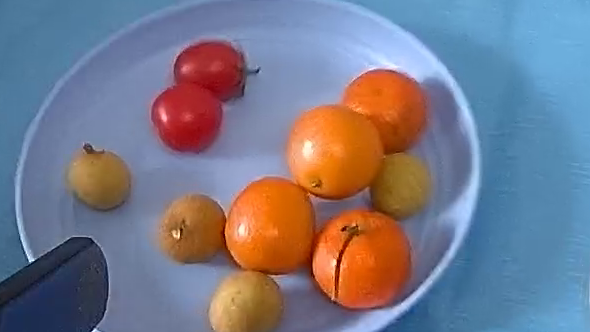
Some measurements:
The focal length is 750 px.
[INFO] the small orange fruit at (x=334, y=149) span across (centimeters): 3.7
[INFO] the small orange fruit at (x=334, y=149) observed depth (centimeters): 28.6
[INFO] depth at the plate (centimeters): 36.6
